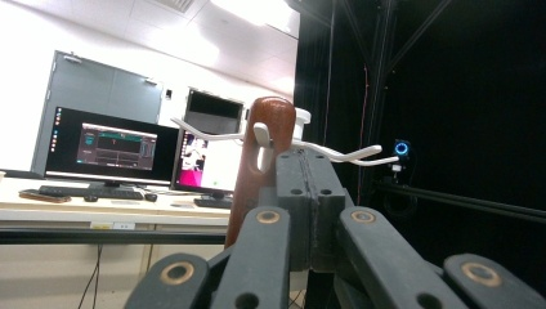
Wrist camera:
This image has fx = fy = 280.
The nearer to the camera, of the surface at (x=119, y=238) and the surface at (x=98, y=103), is the surface at (x=119, y=238).
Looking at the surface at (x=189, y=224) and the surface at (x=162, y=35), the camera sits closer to the surface at (x=189, y=224).
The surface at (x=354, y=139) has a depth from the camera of 1.38 meters.
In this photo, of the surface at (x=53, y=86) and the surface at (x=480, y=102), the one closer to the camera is the surface at (x=480, y=102).
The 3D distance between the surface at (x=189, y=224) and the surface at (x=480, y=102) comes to 1.32 meters.
